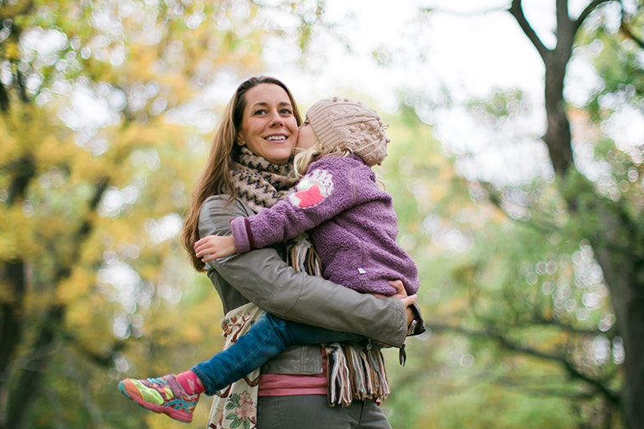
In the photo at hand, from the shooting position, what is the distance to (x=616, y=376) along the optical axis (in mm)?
7587

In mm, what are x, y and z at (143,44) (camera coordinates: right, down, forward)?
(-2441, -2322, 8196)

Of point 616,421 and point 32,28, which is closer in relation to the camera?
point 32,28

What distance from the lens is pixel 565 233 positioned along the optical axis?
4.87 m

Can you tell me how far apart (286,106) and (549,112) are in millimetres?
3972

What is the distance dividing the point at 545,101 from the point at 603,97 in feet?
2.74

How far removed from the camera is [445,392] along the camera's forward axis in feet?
41.0

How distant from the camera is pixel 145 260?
938cm

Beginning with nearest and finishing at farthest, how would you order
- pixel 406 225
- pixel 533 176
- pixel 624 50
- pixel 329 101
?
pixel 329 101 < pixel 624 50 < pixel 533 176 < pixel 406 225

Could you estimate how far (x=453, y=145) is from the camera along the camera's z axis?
21.7 ft

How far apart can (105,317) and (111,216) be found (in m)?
1.61

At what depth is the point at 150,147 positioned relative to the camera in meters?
8.50

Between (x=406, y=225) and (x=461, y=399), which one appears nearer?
(x=406, y=225)

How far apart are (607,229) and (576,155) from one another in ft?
3.10

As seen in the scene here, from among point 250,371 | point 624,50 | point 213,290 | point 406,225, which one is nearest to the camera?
point 250,371

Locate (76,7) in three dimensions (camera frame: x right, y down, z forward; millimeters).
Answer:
(-2150, -1819, 5270)

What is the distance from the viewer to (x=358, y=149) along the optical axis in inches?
69.3

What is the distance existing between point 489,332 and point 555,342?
694 mm

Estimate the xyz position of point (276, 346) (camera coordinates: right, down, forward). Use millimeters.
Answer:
(-114, 331, 1495)

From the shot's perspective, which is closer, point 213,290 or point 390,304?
point 390,304

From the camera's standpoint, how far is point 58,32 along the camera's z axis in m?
4.43

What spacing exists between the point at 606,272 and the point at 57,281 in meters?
7.25

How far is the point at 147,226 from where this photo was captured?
30.0 feet
